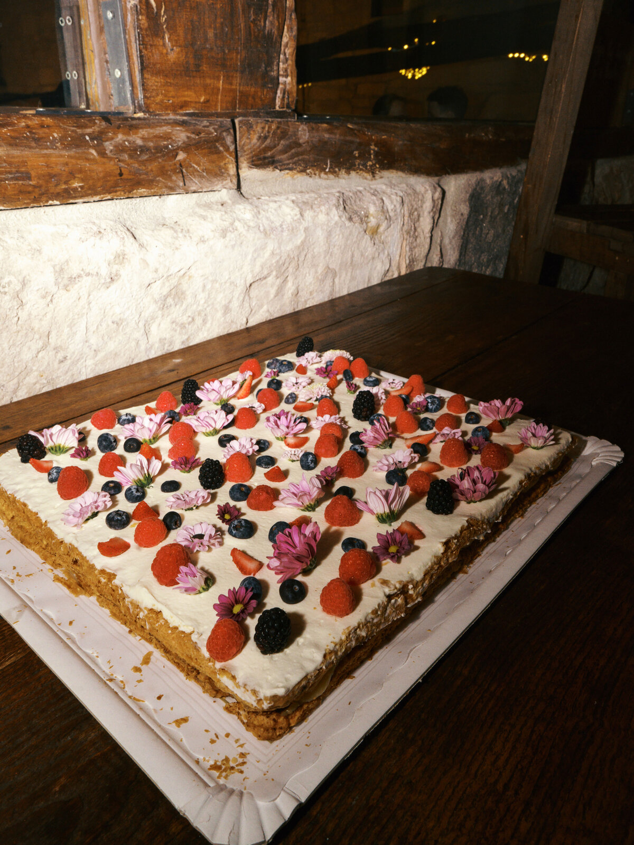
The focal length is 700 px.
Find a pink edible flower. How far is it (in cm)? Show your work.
Location: (295, 551)
Edges: (277, 582), (315, 522)
Size in the image = sqrt((315 - 277)**2 + (582 - 522)**2) = 71 px
True size ~ 4.2 cm
Distance = focal length * true size / size in the image = 700 * 4.2 / 71 = 41.4 cm
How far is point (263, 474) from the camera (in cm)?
49.9
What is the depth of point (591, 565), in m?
0.45
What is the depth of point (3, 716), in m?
0.37
